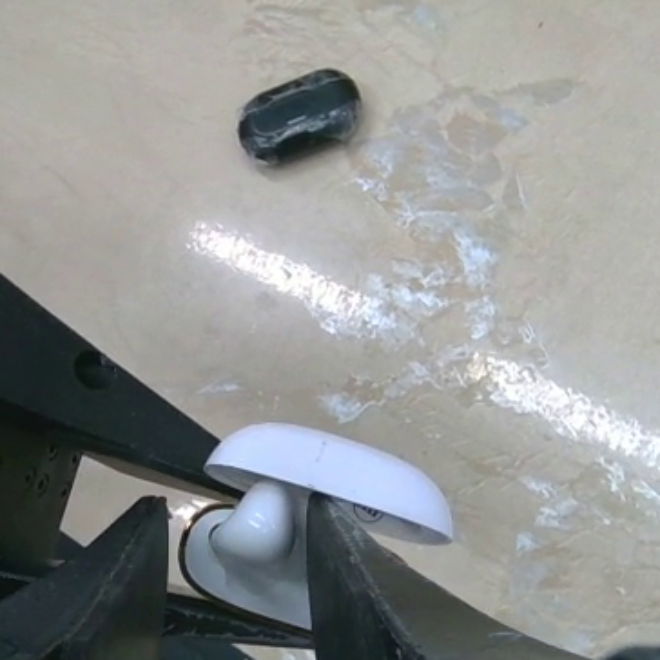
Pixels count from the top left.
Prompt: Is the open lid @ column 347, row 479 further left than the gripper is? Answer in JSON.
Response: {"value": false}

Prompt: How far from the tips of my gripper is the earbud @ column 254, row 521, in m? Answer in JSON.
Response: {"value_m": 0.011}

